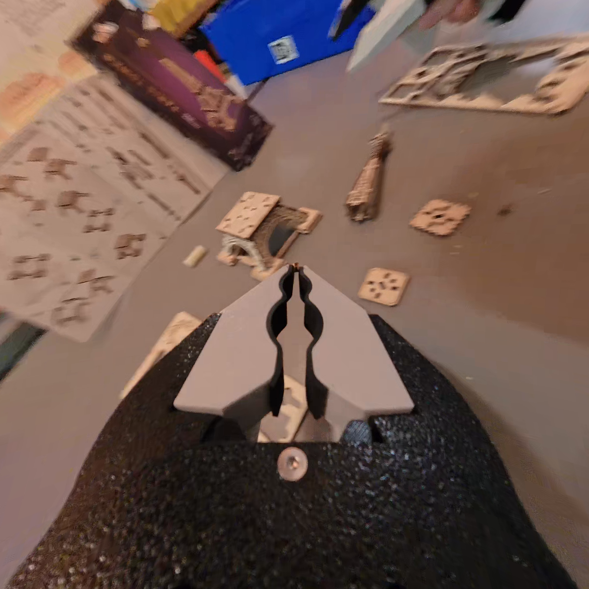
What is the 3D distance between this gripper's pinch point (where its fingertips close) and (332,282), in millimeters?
51

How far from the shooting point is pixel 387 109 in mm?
269

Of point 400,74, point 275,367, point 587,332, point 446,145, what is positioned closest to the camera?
point 275,367

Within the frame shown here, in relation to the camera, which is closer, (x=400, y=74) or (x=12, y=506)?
(x=12, y=506)

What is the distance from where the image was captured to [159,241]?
0.333 meters

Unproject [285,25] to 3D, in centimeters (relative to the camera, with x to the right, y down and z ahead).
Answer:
(-1.4, -41.8, 38.4)

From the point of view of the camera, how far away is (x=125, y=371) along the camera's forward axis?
246 mm

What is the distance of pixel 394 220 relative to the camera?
197 millimetres

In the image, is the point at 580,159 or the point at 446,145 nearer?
the point at 580,159

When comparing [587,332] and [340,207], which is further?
[340,207]

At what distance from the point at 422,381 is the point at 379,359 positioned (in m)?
0.013

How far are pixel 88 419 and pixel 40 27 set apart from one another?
1.388 ft

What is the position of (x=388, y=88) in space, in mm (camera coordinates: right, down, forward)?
(110, -240, 288)

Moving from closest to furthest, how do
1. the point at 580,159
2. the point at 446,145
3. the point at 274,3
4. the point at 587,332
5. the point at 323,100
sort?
the point at 587,332, the point at 580,159, the point at 446,145, the point at 323,100, the point at 274,3

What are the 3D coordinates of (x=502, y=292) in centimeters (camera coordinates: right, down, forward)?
(12.0, -0.1, 14.2)

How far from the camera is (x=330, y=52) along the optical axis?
0.393m

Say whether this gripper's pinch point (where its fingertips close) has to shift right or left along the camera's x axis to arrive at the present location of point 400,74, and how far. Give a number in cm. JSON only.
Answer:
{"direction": "right", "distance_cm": 12.4}

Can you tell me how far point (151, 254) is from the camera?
329 mm

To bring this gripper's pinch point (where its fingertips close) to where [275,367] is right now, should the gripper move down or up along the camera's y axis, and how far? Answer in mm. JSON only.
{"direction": "down", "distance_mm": 37}

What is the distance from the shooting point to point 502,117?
0.199m

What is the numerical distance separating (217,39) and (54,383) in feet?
1.977

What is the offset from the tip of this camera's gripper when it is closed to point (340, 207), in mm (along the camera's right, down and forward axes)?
(43, -66, 77)

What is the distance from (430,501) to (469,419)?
0.086 ft

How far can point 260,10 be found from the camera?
37.8 centimetres

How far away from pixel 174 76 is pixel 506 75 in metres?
0.352

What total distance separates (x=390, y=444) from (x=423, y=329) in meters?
0.110

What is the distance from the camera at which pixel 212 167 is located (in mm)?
351
